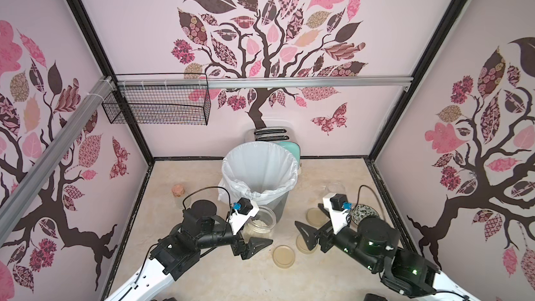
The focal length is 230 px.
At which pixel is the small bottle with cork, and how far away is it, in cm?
(177, 189), 96.7 cm
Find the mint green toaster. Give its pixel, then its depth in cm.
(285, 137), 107.5 cm
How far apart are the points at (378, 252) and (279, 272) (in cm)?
47.2
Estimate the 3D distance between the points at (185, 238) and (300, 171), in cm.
73.7
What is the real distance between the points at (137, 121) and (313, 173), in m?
0.871
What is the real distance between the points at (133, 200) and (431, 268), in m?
1.142
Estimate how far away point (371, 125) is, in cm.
116.9
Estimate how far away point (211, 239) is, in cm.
56.1
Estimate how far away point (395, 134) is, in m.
1.115
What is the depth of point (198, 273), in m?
0.875
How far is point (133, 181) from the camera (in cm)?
113.8
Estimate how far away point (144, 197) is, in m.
1.074
